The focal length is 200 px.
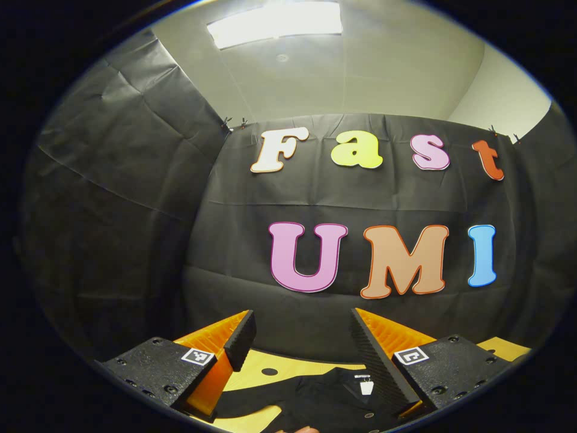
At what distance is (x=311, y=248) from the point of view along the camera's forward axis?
67.8cm

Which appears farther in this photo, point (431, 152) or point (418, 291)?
point (431, 152)

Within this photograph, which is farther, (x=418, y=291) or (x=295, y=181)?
(x=295, y=181)

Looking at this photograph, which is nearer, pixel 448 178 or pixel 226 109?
pixel 448 178

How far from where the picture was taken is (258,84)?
1.539m

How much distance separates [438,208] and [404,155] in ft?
0.970

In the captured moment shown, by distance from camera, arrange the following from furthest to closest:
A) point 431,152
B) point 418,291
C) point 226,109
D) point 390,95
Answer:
point 226,109 > point 390,95 > point 431,152 > point 418,291

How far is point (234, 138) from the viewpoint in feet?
3.473

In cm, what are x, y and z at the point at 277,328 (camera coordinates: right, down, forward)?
(-4.9, 47.7, 60.1)

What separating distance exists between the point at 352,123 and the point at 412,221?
61.7cm

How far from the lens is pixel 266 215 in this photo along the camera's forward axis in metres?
0.786

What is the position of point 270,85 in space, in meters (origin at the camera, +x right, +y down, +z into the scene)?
(-0.224, -1.561, 1.544)

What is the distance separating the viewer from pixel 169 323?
0.612 m

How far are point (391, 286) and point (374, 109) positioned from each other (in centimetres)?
201.7

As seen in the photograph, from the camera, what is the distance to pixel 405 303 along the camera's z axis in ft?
1.649

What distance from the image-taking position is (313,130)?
0.878 metres

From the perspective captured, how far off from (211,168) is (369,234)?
0.899 meters

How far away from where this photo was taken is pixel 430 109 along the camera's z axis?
51.42 inches

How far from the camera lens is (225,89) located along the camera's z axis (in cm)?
161.9

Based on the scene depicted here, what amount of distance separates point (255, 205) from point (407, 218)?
24.34 inches

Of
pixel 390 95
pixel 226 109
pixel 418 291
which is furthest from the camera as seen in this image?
pixel 226 109

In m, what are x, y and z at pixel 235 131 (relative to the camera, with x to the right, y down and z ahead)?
(-0.355, -0.622, 1.091)

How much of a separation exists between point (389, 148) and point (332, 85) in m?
1.368
